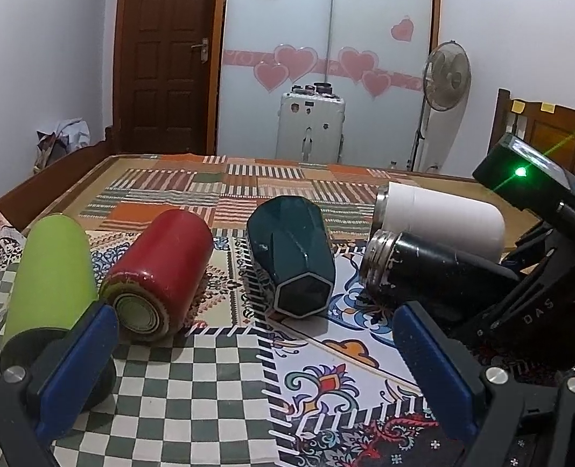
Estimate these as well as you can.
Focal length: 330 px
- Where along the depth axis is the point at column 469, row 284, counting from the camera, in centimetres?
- 23.0 centimetres
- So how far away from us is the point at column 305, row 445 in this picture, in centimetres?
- 15.2 centimetres
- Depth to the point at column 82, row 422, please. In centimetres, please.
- 13.7 centimetres
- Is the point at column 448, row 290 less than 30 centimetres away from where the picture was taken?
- yep
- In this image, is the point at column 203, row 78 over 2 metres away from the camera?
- yep
